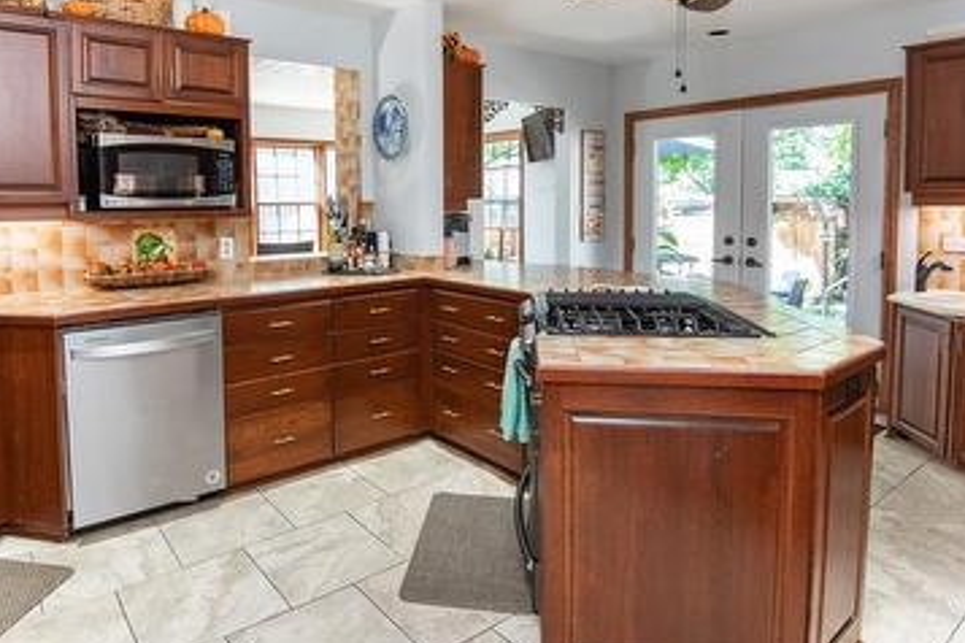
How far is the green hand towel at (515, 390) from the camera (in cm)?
219.5
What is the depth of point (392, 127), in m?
4.094
